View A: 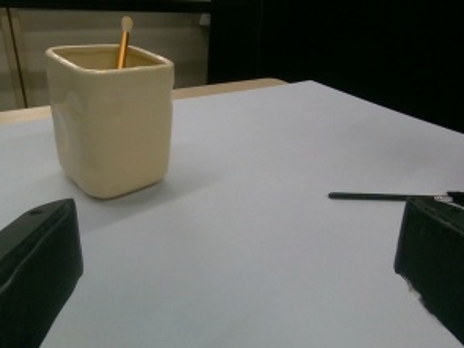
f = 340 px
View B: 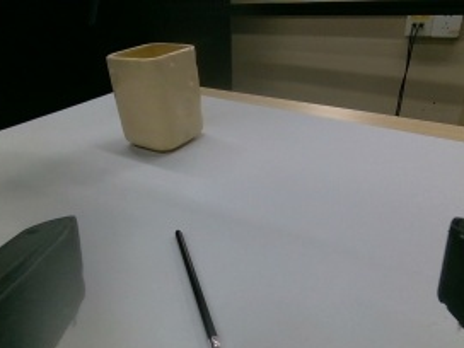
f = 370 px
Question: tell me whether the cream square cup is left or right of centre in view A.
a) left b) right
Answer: a

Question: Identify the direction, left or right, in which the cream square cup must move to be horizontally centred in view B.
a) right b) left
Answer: a

